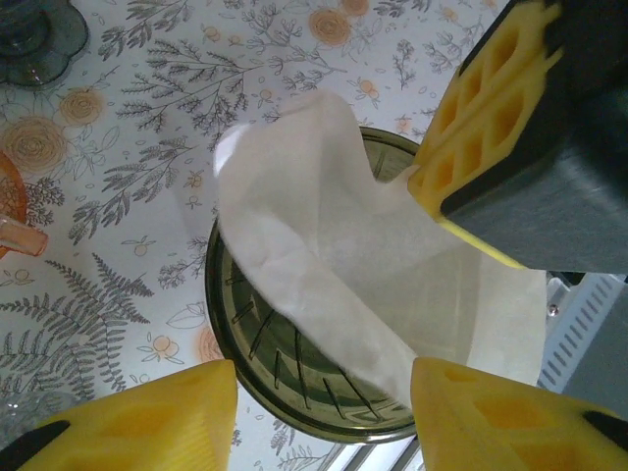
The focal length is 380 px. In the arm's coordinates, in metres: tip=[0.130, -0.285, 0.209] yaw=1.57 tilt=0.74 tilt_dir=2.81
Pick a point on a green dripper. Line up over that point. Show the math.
Green dripper: at (280, 358)
Spot straight below the gripper: (290, 362)
Gap right in the picture ~ -0.003 m
Gap up in the picture ~ 0.001 m
Picture right, in the arm's axes = (cos(yaw), sin(yaw)) = (cos(1.57), sin(1.57)) = (0.001, 1.000)
Picture up, in the arm's axes = (-sin(yaw), cos(yaw)) = (-1.000, 0.001)
Move = gap right * picture right + gap up * picture up = -0.003 * (0.001, 1.000) + 0.001 * (-1.000, 0.001) = (-0.001, -0.003) m
Goal = tip + move = (0.130, -0.285) + (-0.001, -0.003) = (0.129, -0.288) m
Length of the move = sqrt((-0.001)**2 + (-0.003)**2) = 0.003 m
Lined up before moving (within 0.02 m)? 0.003 < 0.02, so yes
